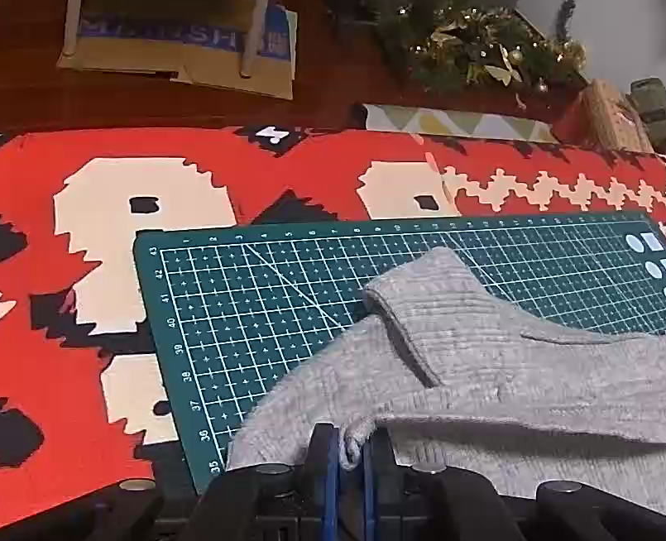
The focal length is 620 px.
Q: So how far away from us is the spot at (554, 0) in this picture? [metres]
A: 1.667 metres
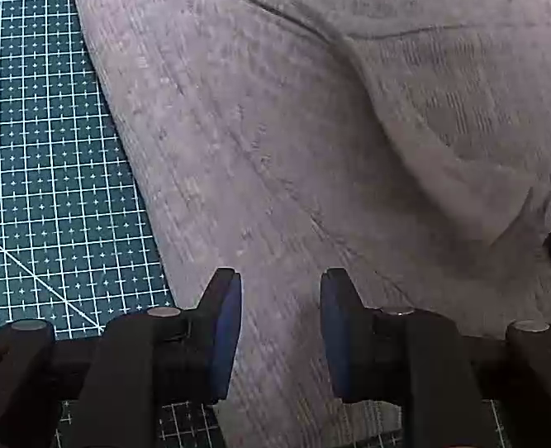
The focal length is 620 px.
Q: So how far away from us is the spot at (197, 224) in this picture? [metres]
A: 0.216 metres
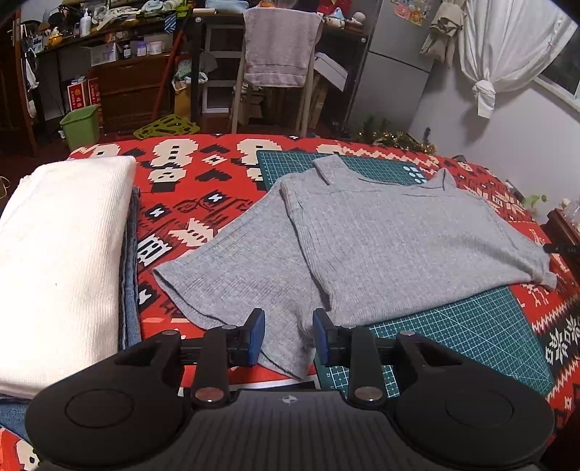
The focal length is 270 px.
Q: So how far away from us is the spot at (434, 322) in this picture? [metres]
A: 0.233 metres
